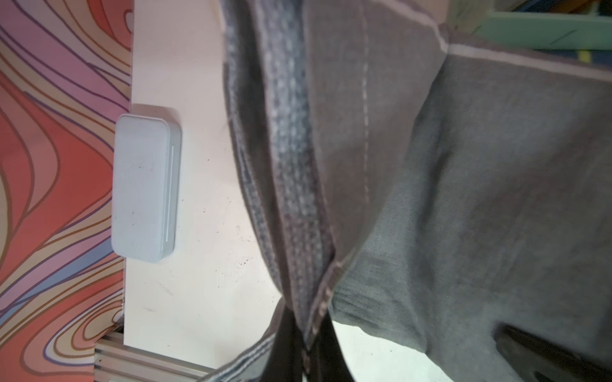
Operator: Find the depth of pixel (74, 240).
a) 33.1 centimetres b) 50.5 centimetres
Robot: a
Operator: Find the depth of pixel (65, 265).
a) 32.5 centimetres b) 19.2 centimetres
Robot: a
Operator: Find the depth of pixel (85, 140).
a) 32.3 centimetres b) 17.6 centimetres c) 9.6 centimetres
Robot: a
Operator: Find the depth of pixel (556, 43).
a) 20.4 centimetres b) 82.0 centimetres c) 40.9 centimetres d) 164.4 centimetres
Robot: a
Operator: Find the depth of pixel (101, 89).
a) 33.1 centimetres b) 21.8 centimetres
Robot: a
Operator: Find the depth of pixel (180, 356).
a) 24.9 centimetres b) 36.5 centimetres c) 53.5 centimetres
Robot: b
